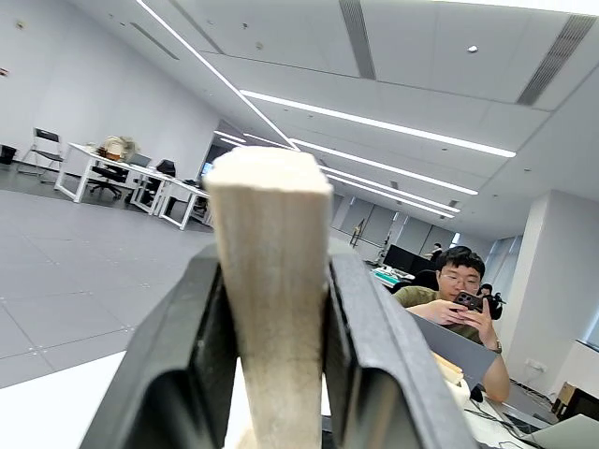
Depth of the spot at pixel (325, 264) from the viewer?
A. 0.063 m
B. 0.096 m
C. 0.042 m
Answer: A
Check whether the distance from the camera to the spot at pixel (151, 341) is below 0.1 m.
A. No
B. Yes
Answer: B
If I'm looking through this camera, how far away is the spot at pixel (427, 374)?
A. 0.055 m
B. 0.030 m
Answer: A
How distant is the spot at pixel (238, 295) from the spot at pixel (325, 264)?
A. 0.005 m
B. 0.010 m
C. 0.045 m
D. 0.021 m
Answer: D
